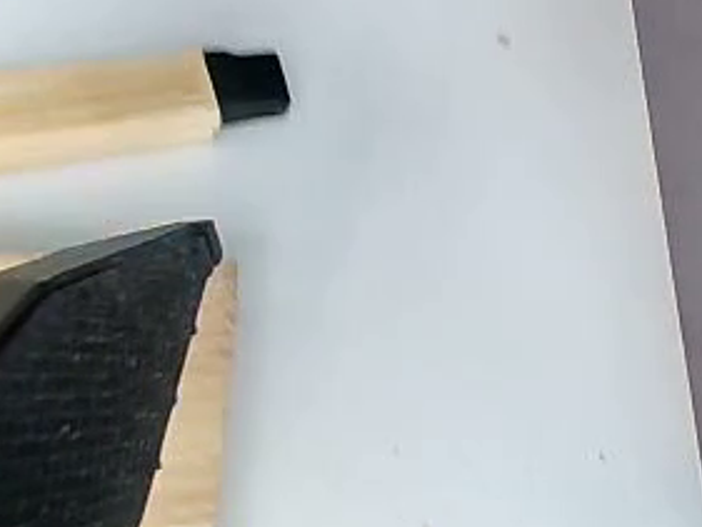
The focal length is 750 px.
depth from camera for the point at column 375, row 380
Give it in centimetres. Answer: 25.3 cm
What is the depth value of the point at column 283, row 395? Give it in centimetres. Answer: 24.6 cm
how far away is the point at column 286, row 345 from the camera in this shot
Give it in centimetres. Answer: 25.7 cm
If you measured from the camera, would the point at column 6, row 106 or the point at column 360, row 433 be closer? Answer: The point at column 360, row 433
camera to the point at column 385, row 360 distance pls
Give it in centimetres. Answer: 25.7 cm
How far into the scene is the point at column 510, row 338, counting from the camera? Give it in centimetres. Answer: 26.9 cm
